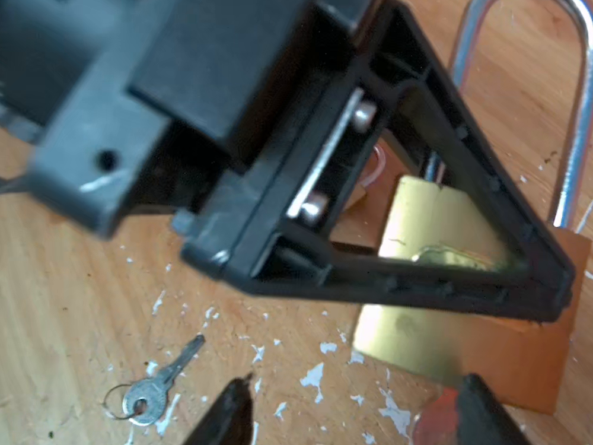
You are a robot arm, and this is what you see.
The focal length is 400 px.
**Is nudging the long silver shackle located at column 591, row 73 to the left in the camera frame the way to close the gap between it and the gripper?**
Yes.

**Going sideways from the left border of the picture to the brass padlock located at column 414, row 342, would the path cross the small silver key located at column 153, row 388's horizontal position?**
Yes.

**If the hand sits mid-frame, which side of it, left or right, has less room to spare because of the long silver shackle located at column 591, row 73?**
Right.

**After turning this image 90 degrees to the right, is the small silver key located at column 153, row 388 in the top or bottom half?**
Top.

